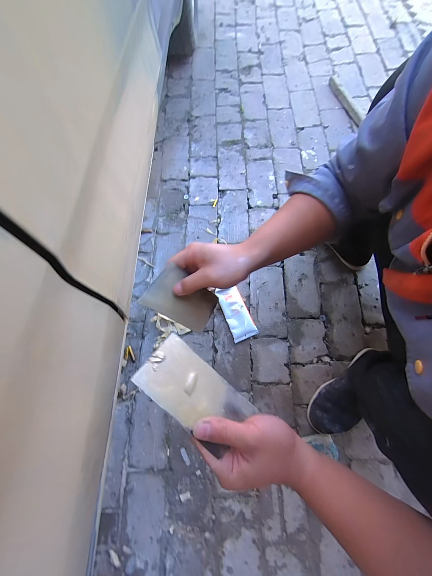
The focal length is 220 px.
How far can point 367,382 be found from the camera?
369 millimetres

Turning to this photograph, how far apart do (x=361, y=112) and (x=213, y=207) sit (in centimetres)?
75.8

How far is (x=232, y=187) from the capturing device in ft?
2.71

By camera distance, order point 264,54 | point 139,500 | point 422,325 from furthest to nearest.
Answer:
point 264,54
point 139,500
point 422,325

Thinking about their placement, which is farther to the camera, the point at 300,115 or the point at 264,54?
the point at 264,54

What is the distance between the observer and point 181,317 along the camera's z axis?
13.59 inches

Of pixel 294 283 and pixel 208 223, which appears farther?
pixel 208 223

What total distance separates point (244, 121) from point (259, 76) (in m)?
0.29

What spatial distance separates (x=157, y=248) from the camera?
29.68 inches

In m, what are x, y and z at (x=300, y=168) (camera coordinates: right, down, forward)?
(0.323, -0.459, 0.844)

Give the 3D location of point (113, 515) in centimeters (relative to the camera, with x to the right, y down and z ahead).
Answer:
(-24.8, 55.0, 53.0)

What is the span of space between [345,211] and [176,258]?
0.900ft

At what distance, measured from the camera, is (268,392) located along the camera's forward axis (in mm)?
610

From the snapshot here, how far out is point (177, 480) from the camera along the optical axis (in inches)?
21.53

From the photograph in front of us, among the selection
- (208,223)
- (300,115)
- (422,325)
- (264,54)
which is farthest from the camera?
(264,54)

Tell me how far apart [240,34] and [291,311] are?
136.1cm

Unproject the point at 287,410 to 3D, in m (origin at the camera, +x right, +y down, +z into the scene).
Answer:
(0.192, 0.328, 0.590)

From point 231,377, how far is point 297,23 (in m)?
1.67

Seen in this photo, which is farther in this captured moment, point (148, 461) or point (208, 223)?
point (208, 223)

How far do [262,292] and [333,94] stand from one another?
0.95 metres

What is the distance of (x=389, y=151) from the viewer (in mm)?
253

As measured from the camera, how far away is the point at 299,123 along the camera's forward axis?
89.8 centimetres

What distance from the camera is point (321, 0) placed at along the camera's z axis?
1.11 m
